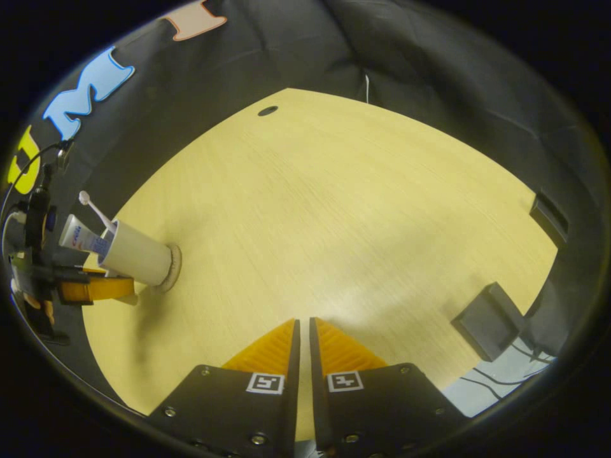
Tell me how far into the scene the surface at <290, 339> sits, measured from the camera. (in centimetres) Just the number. 11.1
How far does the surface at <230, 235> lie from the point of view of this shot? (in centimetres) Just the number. 28.3
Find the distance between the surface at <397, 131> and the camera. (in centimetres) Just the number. 29.6
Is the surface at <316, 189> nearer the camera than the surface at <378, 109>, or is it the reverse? surface at <316, 189>
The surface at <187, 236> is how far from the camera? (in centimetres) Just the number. 30.9
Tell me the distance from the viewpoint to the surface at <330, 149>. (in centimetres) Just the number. 31.4
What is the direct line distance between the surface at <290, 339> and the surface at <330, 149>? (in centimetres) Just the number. 30.9
